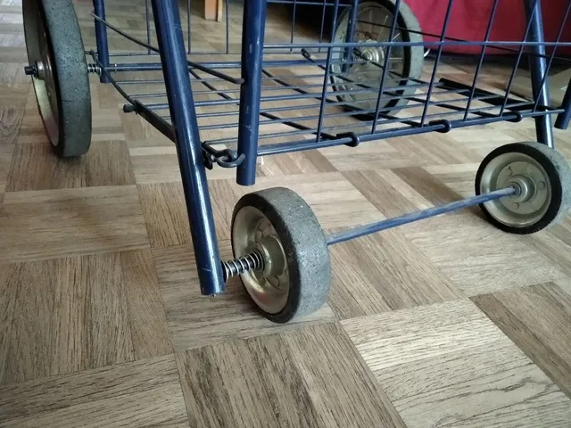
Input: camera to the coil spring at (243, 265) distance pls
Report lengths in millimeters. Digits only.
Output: 591
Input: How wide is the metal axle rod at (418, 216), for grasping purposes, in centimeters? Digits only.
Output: 0.7
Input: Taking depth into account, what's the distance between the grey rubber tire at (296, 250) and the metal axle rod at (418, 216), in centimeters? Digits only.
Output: 16.1
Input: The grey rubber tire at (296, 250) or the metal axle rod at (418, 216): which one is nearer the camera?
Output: grey rubber tire
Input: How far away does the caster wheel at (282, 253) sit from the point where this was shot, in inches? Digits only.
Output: 23.1
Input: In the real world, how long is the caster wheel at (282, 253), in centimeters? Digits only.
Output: 10.3
